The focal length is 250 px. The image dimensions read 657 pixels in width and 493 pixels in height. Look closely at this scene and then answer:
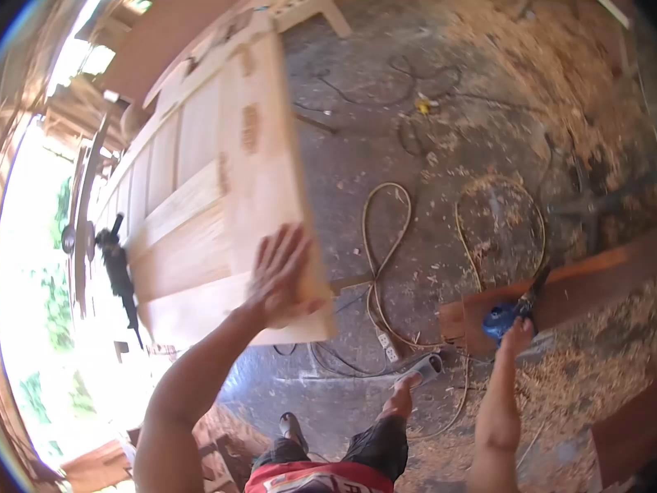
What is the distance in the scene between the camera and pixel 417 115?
1.167 metres

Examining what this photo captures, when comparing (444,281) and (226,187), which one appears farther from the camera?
(444,281)

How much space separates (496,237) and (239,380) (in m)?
1.896

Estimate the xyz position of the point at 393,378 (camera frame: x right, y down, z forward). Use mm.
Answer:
(332, 681, 1150)

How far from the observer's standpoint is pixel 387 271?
119.7 cm

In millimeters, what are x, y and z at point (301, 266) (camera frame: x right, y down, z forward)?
(-42, 30, 385)

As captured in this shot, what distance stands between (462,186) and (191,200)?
3.644 feet

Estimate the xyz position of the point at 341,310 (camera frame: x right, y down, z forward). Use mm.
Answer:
(66, 327, 1272)

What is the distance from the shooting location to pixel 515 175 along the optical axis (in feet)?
3.012

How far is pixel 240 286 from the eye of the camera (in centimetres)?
45.2

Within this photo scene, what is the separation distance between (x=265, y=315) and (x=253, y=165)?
10.79 inches

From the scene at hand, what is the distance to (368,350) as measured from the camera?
120.9 cm

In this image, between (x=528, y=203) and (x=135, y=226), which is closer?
(x=135, y=226)

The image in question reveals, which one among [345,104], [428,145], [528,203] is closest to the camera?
[528,203]

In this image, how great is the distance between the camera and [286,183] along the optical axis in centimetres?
41.1

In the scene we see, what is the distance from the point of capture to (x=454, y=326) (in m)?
0.895

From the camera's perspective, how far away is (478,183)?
3.329 feet

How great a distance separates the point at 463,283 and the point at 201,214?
3.489 ft

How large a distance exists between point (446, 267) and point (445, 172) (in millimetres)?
459

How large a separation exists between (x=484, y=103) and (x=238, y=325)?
1456 mm

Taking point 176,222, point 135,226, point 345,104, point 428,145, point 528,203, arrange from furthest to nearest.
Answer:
1. point 345,104
2. point 428,145
3. point 528,203
4. point 135,226
5. point 176,222

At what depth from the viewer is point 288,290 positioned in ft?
1.251

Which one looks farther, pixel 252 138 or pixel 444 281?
pixel 444 281
